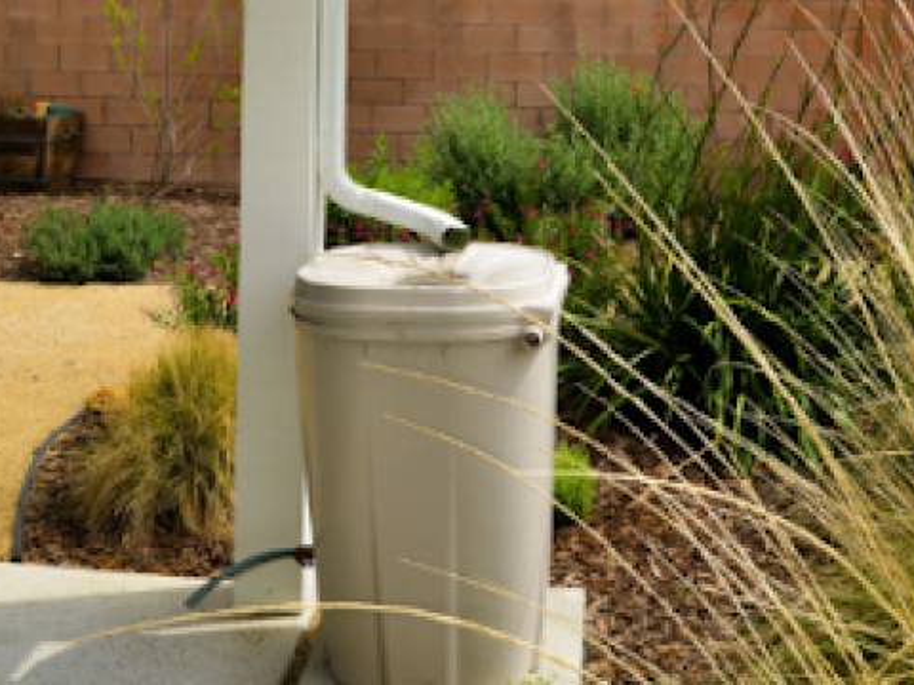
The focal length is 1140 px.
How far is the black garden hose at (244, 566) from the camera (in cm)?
263.5
